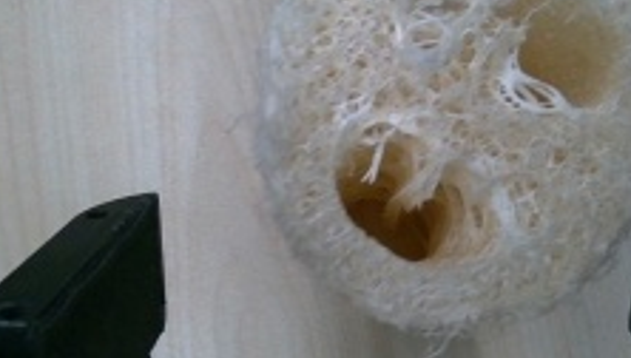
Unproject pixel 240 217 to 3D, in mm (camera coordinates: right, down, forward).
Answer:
(-20, 10, 167)

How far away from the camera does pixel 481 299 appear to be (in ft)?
0.288

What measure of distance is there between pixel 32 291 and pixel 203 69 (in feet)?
0.365

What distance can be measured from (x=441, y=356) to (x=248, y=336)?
0.166 ft

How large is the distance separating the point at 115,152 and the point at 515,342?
11.9cm

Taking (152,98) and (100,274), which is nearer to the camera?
(100,274)

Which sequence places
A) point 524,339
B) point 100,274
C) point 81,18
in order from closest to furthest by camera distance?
1. point 100,274
2. point 524,339
3. point 81,18

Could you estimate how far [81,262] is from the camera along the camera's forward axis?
77 mm

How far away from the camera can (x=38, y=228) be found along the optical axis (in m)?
0.173

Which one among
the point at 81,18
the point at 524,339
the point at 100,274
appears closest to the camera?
the point at 100,274

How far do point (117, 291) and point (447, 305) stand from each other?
0.149 ft

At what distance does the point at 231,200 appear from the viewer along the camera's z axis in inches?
6.61

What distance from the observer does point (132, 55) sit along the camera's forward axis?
176 millimetres

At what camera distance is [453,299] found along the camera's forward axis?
0.288 ft

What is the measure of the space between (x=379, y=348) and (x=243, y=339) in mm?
36

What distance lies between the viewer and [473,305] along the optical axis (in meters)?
0.088

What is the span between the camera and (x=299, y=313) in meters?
0.163

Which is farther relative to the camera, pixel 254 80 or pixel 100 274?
pixel 254 80

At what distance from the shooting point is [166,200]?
0.170 m

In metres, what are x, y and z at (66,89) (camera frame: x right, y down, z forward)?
(-0.070, -0.025, 0.177)

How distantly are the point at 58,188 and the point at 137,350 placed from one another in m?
0.099

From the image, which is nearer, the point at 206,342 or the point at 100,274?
the point at 100,274

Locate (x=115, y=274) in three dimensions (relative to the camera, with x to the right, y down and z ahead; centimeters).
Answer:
(-2.6, 1.2, 8.2)
